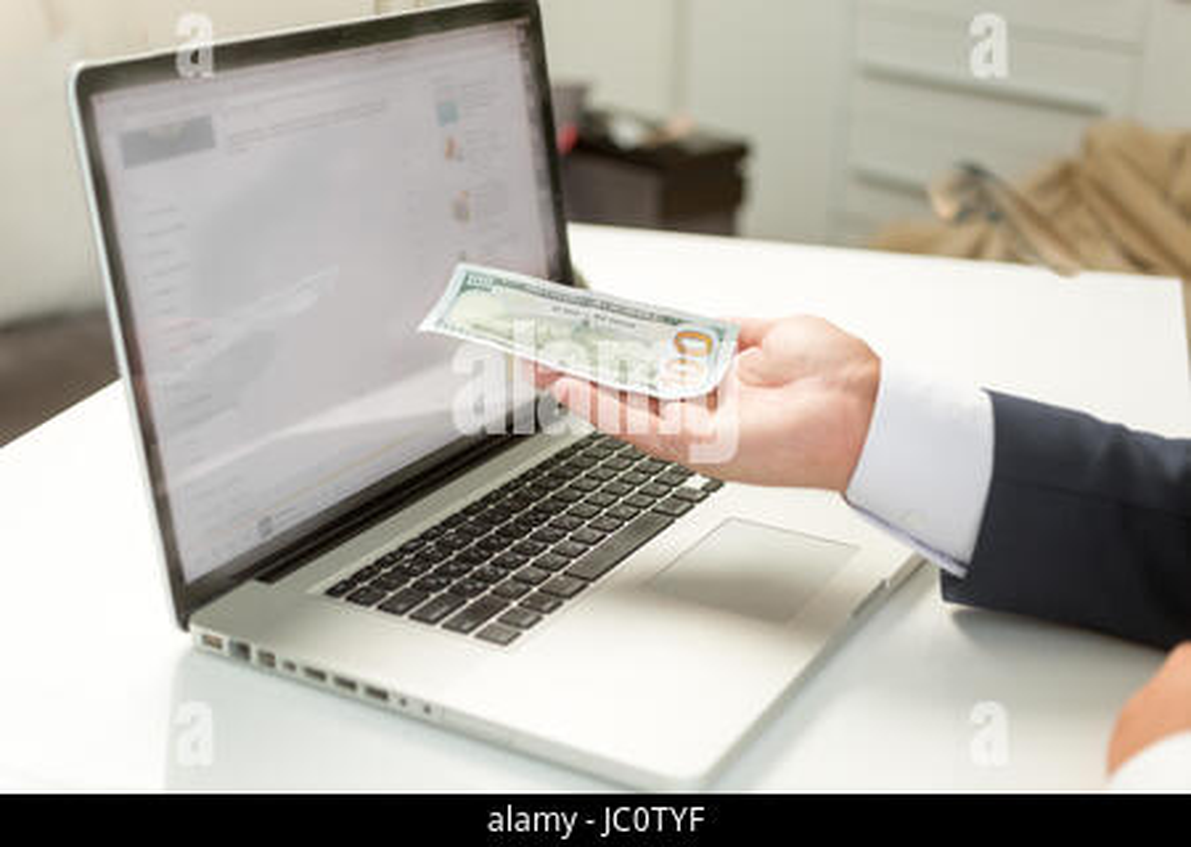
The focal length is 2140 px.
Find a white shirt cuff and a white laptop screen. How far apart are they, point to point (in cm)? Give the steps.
White shirt cuff: pixel (927, 464), depth ≈ 96.8 cm
White laptop screen: pixel (313, 263), depth ≈ 98.4 cm
Gap in the image plane ≈ 29.5 cm
Depth gap = 98.4 − 96.8 = 1.6 cm
Distance = √(gap in the image plane² + depth gap²) = √(29.5² + 1.6²) = 29.5 cm
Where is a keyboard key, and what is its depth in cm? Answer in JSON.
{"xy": [620, 546], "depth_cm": 100.8}
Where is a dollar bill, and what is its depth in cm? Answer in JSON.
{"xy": [586, 332], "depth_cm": 106.4}
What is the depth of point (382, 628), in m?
0.931
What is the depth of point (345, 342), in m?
1.004
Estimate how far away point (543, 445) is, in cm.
111.1
